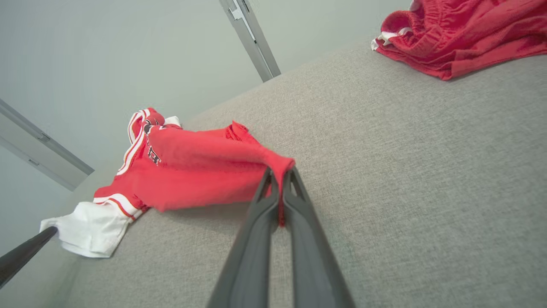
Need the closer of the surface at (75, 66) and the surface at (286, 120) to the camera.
surface at (286, 120)
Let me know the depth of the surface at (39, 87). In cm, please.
76.5
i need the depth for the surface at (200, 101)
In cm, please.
82.2
